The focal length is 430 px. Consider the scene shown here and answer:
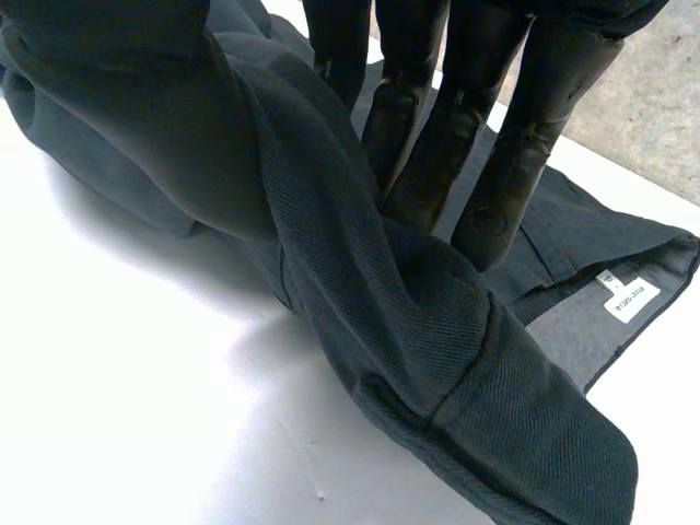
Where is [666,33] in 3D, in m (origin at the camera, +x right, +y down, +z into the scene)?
(0.384, -0.271, 0.512)

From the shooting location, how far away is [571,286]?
28.2cm

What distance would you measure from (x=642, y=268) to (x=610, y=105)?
363 millimetres

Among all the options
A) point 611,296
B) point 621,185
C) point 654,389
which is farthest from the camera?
point 621,185

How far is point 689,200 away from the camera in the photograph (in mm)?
549

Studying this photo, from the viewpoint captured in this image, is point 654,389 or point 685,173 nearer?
point 654,389

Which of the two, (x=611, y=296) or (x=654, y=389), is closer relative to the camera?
(x=654, y=389)

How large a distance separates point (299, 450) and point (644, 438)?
0.166 metres

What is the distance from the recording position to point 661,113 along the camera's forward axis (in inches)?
21.23

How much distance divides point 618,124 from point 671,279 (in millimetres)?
351

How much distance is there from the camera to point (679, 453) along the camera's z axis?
203mm

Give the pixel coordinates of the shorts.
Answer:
(360, 284)

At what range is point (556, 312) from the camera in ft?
0.860

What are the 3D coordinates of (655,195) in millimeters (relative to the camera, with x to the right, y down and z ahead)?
(383, -79, 528)

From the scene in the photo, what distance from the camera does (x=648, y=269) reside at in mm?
312

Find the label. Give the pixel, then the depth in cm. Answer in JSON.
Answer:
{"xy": [628, 298], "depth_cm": 28.7}

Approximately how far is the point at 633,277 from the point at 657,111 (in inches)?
14.38

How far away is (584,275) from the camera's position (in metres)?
0.293

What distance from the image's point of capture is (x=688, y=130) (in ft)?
1.731
